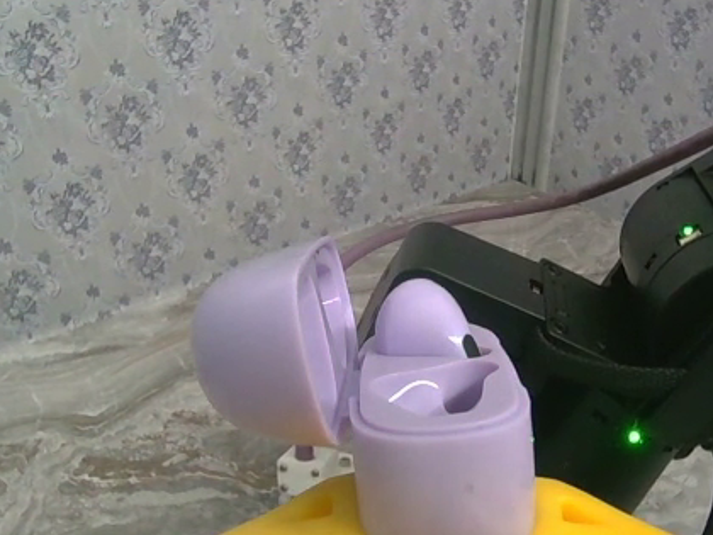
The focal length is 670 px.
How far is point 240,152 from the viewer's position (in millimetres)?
683

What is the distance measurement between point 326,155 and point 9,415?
39.6 centimetres

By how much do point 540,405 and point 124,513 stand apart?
0.310 m

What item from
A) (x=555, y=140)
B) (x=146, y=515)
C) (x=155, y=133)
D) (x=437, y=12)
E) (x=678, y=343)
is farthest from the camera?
(x=555, y=140)

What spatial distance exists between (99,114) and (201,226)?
0.477 ft

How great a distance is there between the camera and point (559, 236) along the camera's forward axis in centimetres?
76.3

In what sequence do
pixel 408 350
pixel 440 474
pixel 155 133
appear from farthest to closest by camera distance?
pixel 155 133 → pixel 408 350 → pixel 440 474

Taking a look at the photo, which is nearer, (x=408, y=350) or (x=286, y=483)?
(x=408, y=350)

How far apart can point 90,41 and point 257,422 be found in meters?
0.568

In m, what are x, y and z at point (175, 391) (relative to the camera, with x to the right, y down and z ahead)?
(-0.140, 0.097, 0.540)

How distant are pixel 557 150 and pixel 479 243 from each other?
2.444ft

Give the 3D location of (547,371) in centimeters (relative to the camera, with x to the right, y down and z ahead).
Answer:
(6.3, 3.4, 21.6)

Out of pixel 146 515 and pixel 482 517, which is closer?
pixel 482 517

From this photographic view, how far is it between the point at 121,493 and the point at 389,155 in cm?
49.3

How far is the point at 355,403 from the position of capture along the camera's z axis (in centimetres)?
7.5

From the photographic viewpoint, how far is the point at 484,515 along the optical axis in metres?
0.066

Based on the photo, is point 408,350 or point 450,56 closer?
point 408,350

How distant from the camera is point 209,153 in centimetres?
66.5

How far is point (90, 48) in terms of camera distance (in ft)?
1.860

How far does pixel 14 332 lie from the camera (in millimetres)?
616

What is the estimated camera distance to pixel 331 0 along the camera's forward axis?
682 millimetres

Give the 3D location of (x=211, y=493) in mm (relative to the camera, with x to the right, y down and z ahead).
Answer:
(-94, 148, 447)

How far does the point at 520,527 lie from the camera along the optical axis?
0.226 ft
